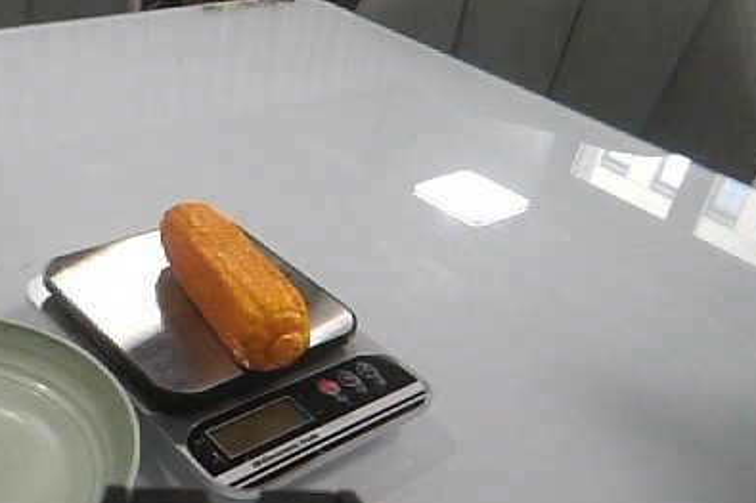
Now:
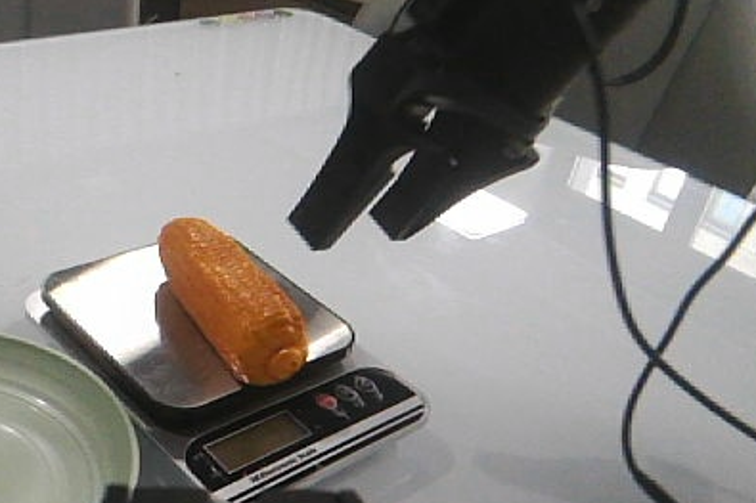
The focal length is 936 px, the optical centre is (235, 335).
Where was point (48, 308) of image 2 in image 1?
[50, 293]
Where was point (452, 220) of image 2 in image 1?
[454, 208]
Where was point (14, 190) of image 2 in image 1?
[15, 175]
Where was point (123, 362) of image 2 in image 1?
[124, 347]
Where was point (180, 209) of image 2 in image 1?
[182, 195]
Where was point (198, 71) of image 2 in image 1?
[200, 57]
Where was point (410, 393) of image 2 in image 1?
[412, 378]
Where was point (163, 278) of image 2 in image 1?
[165, 263]
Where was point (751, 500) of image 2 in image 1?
[752, 486]
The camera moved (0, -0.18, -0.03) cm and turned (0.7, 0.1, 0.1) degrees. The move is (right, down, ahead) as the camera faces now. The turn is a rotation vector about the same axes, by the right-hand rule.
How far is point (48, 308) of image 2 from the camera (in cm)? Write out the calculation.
In image 1: (50, 293)
Lens distortion: small
With the camera's turn undone = (50, 293) rotated by (-0.7, -0.1, -0.1) degrees = (48, 305)
Shift in y = 305 - 308 = -3 px, too small to triangulate
Estimated depth: about 52.0 cm
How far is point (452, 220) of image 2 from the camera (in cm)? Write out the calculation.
In image 1: (454, 208)
Lens distortion: small
With the camera's turn undone = (454, 208) rotated by (-0.7, -0.1, -0.1) degrees = (452, 219)
Shift in y = 219 - 220 = -1 px, too small to triangulate
Estimated depth: about 73.9 cm
